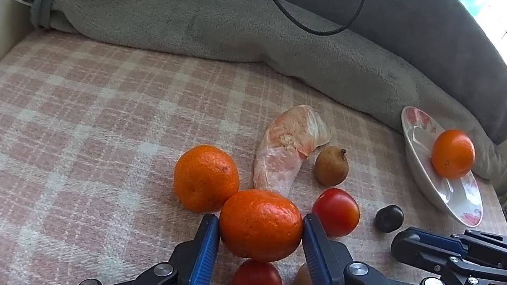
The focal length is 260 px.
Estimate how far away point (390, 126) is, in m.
0.302
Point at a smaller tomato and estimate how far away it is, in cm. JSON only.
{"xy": [334, 207], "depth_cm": 15.5}
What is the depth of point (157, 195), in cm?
13.6
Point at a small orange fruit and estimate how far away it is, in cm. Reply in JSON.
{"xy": [206, 179], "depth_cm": 12.5}
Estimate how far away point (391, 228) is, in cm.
18.2
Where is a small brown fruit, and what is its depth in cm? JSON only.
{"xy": [332, 167], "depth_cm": 18.2}
